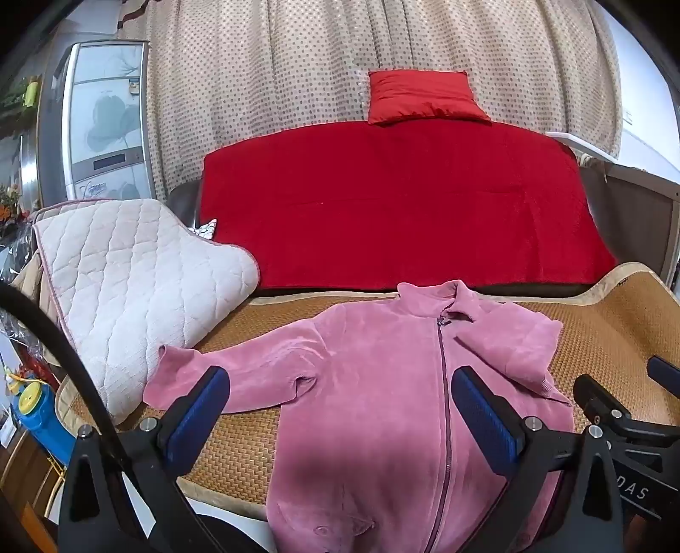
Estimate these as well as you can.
Which is nearest the camera out of pixel (406, 444) and pixel (463, 88)?
pixel (406, 444)
What distance is pixel (141, 408) from the camera at?
roughly 35.8 centimetres
depth of pixel (506, 337)
roughly 35.0 centimetres
Of pixel (375, 438) and pixel (494, 332), is the latter farther from the camera? Return a boolean.
true
